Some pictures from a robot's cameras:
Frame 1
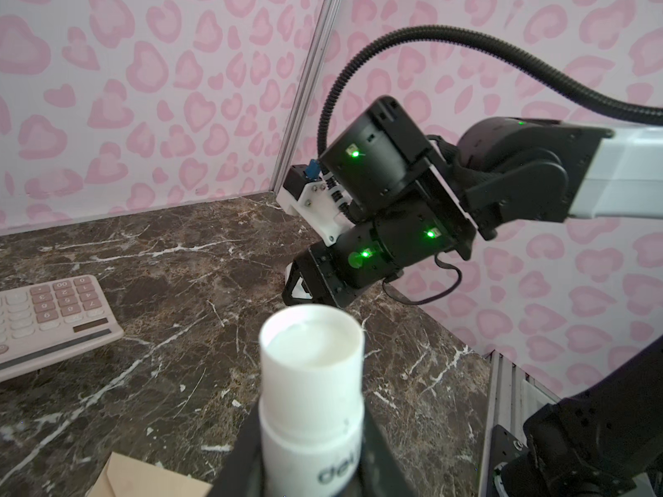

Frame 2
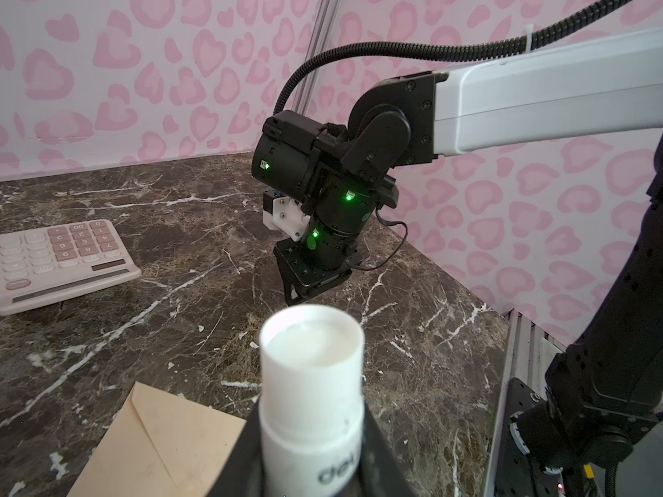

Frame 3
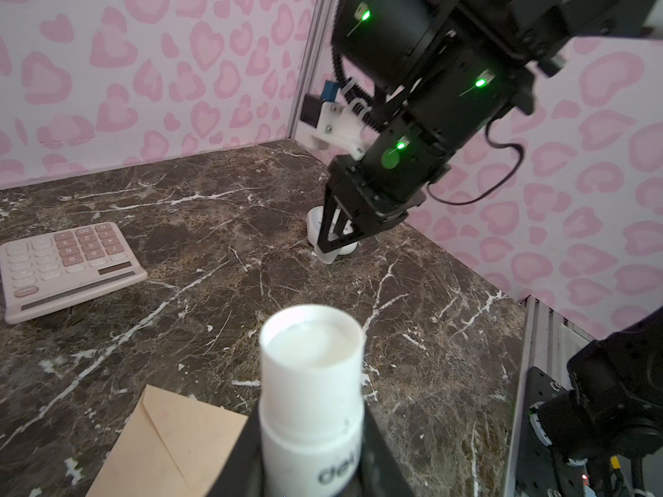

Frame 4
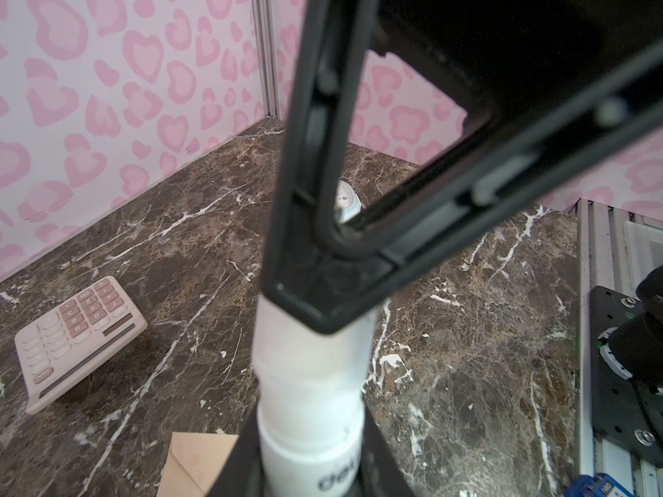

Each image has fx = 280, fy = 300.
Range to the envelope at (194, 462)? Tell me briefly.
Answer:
255 millimetres, roughly.
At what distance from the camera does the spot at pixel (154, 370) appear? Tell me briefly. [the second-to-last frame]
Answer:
That's 278 millimetres.
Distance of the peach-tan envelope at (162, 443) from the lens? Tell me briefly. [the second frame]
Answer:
Roughly 242 millimetres.
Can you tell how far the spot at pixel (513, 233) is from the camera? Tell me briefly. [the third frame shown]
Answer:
The spot at pixel (513, 233) sits about 640 millimetres away.
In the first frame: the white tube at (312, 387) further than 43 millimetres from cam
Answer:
yes
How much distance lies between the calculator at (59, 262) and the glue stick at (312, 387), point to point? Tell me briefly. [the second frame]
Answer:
Roughly 387 millimetres.
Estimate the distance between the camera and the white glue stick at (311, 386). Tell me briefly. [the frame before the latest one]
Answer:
Somewhere near 54 millimetres.
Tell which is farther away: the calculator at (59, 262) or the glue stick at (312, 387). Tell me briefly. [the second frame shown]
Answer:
My answer is the calculator.
